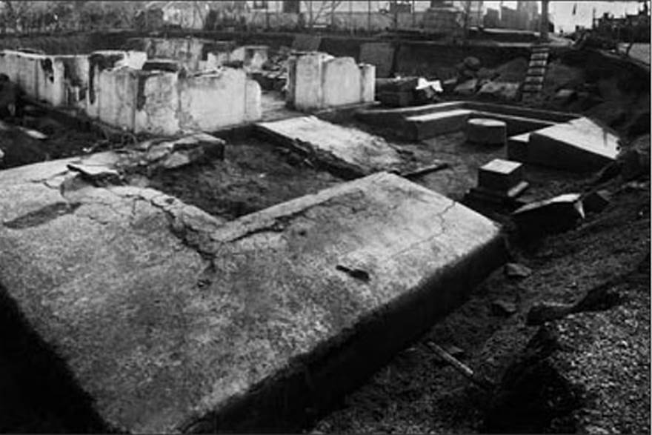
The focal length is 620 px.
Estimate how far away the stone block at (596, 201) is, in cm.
695.7
